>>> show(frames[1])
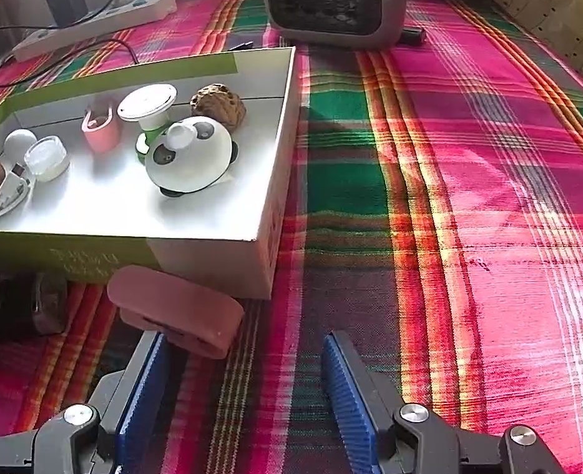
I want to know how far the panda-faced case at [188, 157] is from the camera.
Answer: Approx. 176 mm
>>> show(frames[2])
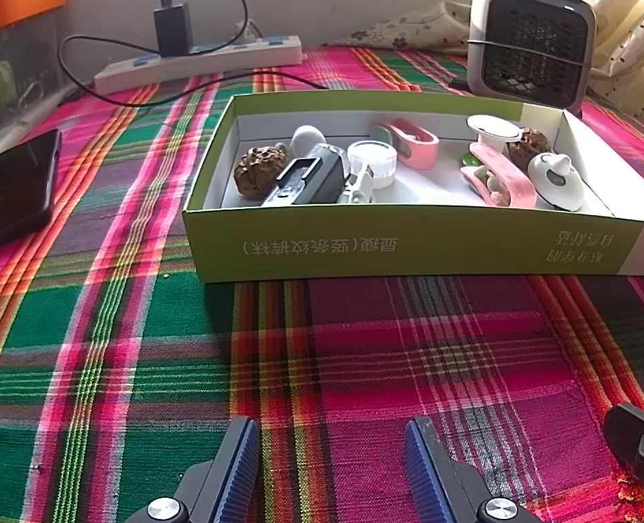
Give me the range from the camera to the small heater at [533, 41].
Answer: Approx. 308 mm
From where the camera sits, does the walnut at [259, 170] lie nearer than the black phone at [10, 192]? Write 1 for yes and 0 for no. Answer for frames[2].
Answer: 1
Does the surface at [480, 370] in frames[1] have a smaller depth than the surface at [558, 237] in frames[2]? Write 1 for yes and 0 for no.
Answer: 1
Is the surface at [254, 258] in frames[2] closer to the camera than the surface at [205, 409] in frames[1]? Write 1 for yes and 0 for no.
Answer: 0
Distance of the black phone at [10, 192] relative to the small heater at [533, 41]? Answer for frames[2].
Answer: Approx. 436 mm
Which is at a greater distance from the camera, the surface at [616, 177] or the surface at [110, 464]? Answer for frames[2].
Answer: The surface at [616, 177]
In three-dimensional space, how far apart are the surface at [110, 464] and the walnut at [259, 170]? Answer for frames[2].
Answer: Approx. 146 mm
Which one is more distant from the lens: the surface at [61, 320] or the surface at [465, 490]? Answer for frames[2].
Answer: The surface at [61, 320]
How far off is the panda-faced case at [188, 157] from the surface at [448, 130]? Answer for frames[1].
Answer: Approx. 144 mm
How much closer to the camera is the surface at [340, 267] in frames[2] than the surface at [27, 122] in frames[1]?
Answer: 84 mm
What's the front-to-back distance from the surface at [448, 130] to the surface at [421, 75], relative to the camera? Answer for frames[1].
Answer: Approx. 44 mm
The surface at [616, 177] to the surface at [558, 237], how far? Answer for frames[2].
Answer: Approx. 108 mm
